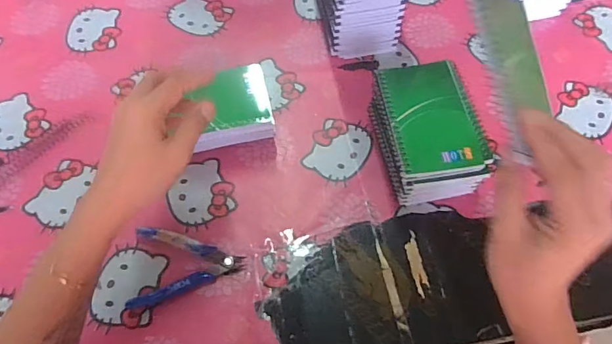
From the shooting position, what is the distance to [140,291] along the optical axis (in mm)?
471

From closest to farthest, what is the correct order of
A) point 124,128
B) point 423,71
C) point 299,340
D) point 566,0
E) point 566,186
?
point 566,186
point 124,128
point 299,340
point 423,71
point 566,0

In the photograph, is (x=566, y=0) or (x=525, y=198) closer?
(x=525, y=198)

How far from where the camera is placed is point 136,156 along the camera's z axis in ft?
1.181

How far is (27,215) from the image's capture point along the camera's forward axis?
510 millimetres

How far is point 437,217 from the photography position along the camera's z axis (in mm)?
506

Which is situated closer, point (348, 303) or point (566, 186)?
point (566, 186)

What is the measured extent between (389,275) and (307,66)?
29.4cm

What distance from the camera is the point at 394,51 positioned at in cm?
61.2

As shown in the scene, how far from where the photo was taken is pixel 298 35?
24.88 inches

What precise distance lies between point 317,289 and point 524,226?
0.769ft

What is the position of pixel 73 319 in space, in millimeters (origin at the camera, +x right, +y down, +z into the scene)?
(-186, 118, 360)

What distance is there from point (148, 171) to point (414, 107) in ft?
0.894

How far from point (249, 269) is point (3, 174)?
1.046 feet

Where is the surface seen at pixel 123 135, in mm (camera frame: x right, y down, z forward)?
(-146, -29, 361)

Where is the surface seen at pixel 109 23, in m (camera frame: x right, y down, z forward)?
(-0.279, -0.210, 0.638)

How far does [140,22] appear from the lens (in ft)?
2.100

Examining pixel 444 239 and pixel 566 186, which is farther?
pixel 444 239

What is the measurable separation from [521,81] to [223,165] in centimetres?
33.1

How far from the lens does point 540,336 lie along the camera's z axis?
0.328 metres

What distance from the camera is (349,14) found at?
21.40 inches

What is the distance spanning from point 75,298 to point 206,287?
140 mm

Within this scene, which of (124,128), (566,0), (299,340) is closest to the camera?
(124,128)
